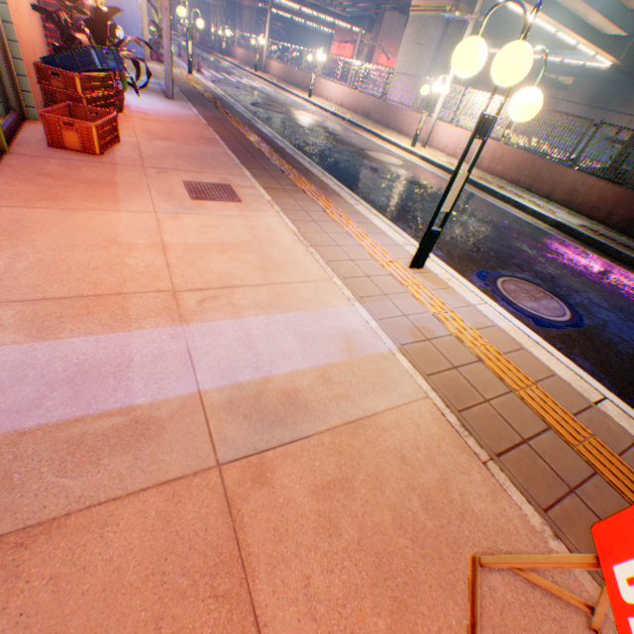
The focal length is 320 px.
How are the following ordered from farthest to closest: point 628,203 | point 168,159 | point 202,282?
point 628,203 > point 168,159 > point 202,282

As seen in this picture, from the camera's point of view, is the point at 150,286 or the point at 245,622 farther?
the point at 150,286

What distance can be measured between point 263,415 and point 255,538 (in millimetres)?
627

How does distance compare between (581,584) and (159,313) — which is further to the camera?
(159,313)

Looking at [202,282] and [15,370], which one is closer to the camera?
[15,370]

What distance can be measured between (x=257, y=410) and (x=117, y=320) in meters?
1.19

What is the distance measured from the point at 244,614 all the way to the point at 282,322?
1.76 m

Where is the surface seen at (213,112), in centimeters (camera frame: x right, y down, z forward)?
(-288, -569, 881)

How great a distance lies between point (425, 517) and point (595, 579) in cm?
90

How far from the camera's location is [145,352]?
2.05 metres

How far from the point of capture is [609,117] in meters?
41.1

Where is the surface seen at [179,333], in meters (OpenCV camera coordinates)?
(-0.97, 0.12, 2.24)

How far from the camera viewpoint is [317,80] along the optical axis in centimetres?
2081

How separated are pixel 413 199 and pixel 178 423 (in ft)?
23.7

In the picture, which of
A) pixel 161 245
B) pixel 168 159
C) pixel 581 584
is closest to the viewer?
pixel 581 584

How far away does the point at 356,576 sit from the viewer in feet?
4.57

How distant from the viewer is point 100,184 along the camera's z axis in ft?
12.3

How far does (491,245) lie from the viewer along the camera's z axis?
6125 mm

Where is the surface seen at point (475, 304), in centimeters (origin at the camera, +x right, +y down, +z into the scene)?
(181, -14, 362)

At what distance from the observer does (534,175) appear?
10.4 m

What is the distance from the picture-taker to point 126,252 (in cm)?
284

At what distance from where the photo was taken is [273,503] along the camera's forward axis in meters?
1.54

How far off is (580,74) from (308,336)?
63.6 metres
